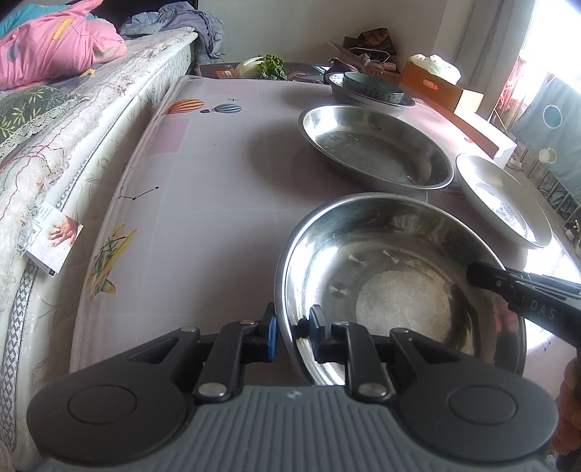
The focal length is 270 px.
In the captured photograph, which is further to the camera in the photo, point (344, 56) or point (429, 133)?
point (344, 56)

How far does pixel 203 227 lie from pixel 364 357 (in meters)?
0.17

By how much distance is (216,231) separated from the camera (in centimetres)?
21.3

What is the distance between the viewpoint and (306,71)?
753mm

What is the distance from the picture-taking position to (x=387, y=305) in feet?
0.59

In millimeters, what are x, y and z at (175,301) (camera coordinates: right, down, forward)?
(-79, 36, 170)

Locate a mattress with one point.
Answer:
[73,120]

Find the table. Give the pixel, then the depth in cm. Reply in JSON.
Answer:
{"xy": [203, 174], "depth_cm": 25.6}

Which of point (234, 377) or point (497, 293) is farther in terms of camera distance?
point (497, 293)

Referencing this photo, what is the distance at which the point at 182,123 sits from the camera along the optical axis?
0.33m

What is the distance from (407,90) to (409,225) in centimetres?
114.3

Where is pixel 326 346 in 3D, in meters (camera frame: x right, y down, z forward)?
(0.013, 0.037, 0.098)

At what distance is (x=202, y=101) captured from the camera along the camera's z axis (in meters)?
0.39

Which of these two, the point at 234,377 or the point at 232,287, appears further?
the point at 232,287

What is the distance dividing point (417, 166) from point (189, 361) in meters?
0.34

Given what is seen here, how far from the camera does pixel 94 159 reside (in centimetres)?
30.8

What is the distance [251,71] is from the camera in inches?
21.39

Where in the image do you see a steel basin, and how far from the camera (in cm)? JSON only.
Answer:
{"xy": [392, 276], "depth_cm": 19.5}

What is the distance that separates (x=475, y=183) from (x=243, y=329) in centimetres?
38.4

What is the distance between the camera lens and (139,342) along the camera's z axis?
0.483 ft
